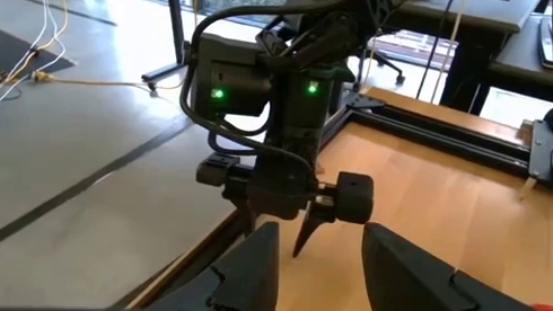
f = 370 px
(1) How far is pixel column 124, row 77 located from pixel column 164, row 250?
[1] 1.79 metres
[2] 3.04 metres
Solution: [1] 1.79 metres
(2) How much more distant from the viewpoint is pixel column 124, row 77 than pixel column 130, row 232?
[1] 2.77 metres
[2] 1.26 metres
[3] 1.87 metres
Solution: [2] 1.26 metres
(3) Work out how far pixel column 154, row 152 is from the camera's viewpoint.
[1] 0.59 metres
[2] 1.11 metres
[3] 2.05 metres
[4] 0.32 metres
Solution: [3] 2.05 metres
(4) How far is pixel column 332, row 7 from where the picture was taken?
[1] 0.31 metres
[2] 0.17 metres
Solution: [1] 0.31 metres
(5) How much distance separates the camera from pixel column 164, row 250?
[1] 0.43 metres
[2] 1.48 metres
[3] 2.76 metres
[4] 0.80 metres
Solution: [2] 1.48 metres
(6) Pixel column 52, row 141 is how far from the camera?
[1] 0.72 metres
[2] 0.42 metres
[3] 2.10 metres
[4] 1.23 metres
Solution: [3] 2.10 metres
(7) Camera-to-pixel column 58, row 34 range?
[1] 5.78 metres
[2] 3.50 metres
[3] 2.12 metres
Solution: [2] 3.50 metres
